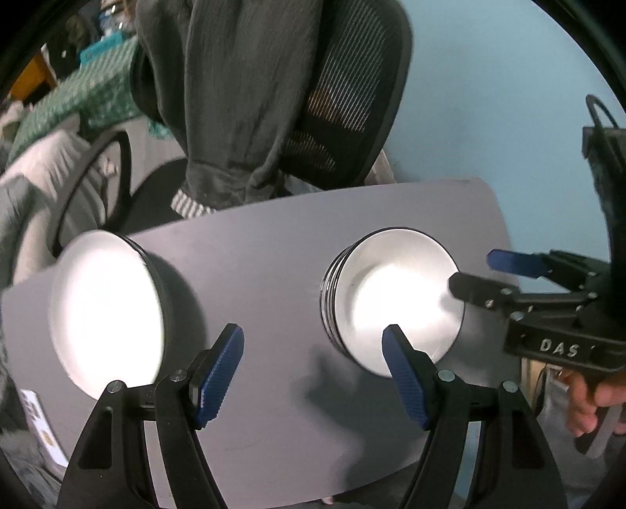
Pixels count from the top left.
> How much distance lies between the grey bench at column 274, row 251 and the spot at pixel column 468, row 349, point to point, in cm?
27.7cm
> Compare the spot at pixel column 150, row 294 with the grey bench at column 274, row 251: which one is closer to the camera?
the spot at pixel column 150, row 294
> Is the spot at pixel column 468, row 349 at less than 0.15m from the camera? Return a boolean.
false
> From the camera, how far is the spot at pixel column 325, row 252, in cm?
24.2cm
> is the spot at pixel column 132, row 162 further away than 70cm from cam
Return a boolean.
true
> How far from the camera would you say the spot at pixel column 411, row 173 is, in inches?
21.3in
